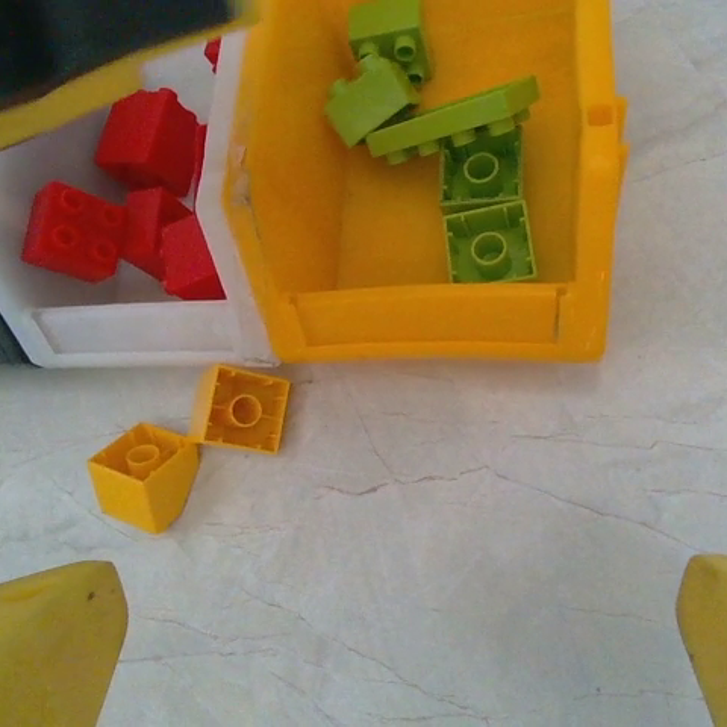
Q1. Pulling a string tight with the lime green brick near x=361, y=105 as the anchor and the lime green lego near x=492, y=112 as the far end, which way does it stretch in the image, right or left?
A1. Right.

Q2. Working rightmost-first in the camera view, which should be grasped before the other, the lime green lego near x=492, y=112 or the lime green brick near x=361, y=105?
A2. The lime green lego.

